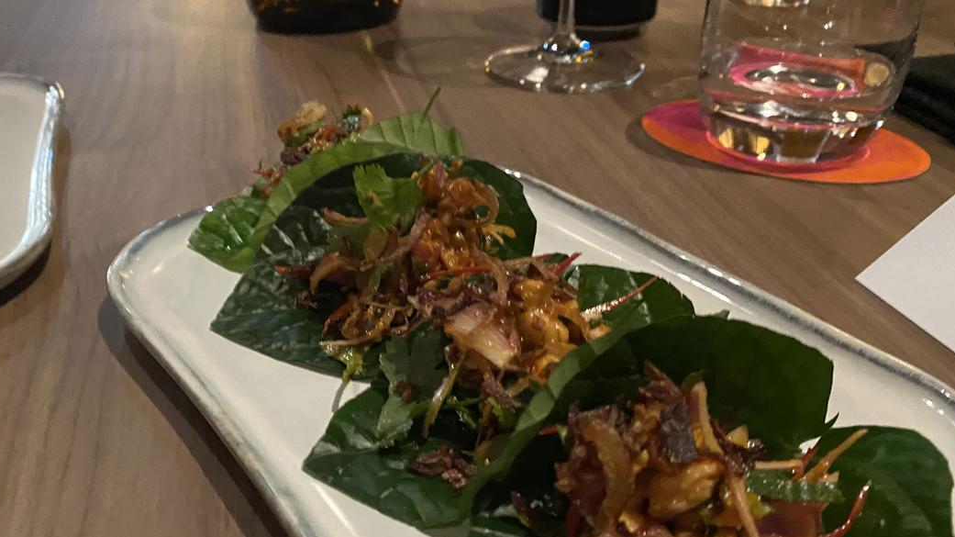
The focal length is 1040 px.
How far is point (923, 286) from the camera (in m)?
0.305
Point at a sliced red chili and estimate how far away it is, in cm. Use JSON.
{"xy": [620, 299], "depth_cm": 26.5}
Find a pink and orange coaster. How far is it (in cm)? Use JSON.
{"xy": [842, 171], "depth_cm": 38.5}
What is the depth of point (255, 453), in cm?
23.5
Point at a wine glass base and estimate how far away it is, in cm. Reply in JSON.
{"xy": [562, 70], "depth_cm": 50.3}
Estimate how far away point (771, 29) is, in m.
0.417
